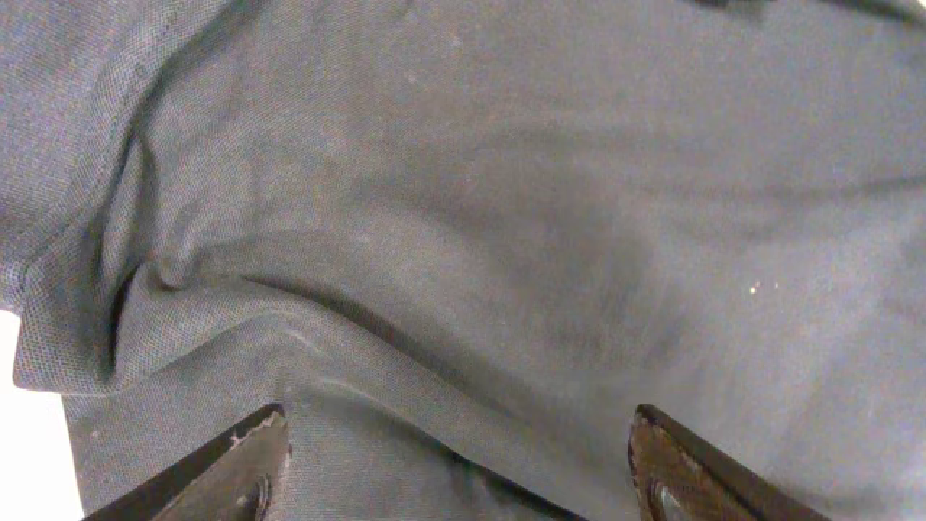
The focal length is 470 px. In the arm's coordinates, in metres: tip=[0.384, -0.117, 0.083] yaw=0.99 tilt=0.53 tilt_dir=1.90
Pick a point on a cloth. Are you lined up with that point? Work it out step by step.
Cloth: at (478, 261)
Spot straight below the gripper: (379, 335)
Gap right in the picture ≈ 0.042 m
Gap up in the picture ≈ 0.029 m
Picture right, in the arm's axes = (cos(yaw), sin(yaw)) = (cos(0.99), sin(0.99)) = (0.549, 0.836)
Picture up, in the arm's axes = (-sin(yaw), cos(yaw)) = (-0.836, 0.549)
Move = gap right × picture right + gap up × picture up = 0.042 × (0.549, 0.836) + 0.029 × (-0.836, 0.549) = (-0.001, 0.051) m
Goal = tip + move = (0.384, -0.117) + (-0.001, 0.051) = (0.383, -0.066) m
Length of the move = √((-0.001)² + 0.051²) = 0.051 m
Lined up (within 0.02 m)? 0.051 ≥ 0.02, so no
